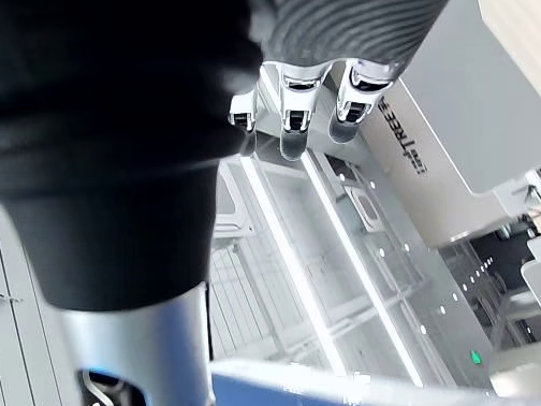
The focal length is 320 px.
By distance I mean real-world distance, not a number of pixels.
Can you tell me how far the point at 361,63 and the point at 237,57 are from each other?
0.257ft

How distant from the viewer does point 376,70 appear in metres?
0.13

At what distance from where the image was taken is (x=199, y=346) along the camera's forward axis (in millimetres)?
71

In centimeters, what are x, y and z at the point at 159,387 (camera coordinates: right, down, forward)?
(-2.5, 4.2, 6.8)

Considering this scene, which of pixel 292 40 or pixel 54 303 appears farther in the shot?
pixel 292 40

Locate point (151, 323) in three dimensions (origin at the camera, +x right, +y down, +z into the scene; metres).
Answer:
(-0.025, 0.026, 0.065)

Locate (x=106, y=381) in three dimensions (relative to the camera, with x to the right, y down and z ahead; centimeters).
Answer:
(-3.7, 4.1, 6.7)

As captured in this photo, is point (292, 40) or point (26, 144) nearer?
point (26, 144)

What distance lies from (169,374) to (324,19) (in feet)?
0.33

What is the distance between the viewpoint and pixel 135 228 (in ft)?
0.20

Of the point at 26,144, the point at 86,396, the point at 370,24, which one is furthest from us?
the point at 370,24

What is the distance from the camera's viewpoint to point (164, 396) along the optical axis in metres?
0.07

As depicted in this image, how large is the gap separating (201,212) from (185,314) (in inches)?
0.88

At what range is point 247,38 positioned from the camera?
6.5cm

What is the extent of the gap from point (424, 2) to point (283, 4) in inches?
1.51

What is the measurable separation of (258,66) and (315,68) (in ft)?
0.20

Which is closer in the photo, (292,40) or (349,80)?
(292,40)

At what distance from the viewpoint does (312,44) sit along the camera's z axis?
0.352 ft

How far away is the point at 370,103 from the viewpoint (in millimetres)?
168

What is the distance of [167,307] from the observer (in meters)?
0.07

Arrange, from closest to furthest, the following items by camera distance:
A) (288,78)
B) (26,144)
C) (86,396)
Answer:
(26,144)
(86,396)
(288,78)

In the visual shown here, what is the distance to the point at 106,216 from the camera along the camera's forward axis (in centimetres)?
5.8
